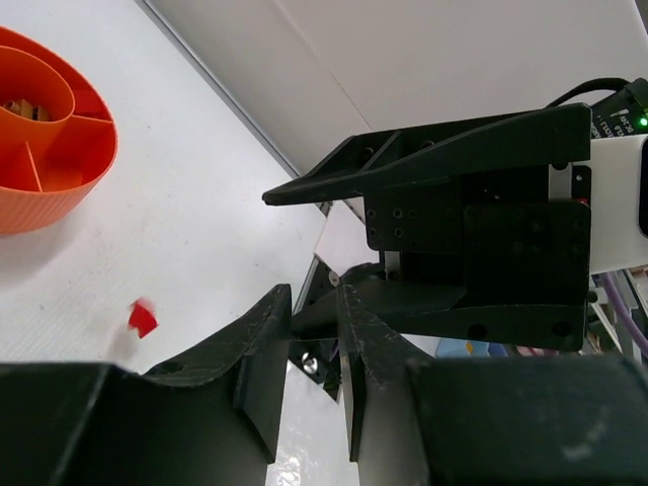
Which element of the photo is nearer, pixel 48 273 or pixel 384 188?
pixel 384 188

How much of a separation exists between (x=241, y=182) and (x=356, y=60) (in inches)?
10.97

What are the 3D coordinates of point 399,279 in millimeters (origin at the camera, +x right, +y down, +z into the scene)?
(38, 16, 207)

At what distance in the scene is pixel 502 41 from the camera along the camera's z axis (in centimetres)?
58.9

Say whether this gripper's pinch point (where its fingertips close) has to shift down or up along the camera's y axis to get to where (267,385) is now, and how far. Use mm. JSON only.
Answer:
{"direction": "down", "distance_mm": 20}

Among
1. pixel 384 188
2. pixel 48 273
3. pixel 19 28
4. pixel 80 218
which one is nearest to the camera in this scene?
pixel 384 188

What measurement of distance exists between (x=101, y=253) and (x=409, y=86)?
1.723 feet

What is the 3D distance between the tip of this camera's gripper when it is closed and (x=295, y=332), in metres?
0.016

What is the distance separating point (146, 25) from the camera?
1.902 feet

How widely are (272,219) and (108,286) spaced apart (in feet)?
0.937

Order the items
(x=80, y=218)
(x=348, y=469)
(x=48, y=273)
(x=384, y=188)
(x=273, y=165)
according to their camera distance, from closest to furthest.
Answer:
1. (x=384, y=188)
2. (x=48, y=273)
3. (x=80, y=218)
4. (x=348, y=469)
5. (x=273, y=165)

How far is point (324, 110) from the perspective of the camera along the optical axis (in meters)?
0.709

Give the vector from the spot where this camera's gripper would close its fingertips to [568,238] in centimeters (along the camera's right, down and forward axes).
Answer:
(10.1, -2.0, 0.5)

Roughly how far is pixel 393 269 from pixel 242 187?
0.437 m

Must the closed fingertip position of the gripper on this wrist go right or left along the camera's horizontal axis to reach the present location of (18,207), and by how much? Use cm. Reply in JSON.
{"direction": "left", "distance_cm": 21.8}

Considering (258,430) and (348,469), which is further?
(348,469)

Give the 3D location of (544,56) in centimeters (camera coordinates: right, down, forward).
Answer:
(32.8, -29.0, 59.1)

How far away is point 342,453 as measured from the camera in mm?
532

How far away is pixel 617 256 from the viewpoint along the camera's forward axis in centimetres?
16.1

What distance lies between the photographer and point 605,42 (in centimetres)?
56.4

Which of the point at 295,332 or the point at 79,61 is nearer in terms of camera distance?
the point at 295,332

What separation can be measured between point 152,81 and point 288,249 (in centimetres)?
30.6

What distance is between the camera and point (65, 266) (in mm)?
360

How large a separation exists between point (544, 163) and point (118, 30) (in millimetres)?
590

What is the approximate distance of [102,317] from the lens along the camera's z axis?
1.207ft

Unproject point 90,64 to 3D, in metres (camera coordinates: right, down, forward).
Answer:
(-0.286, -0.223, 0.474)

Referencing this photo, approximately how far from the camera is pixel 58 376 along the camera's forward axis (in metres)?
0.033
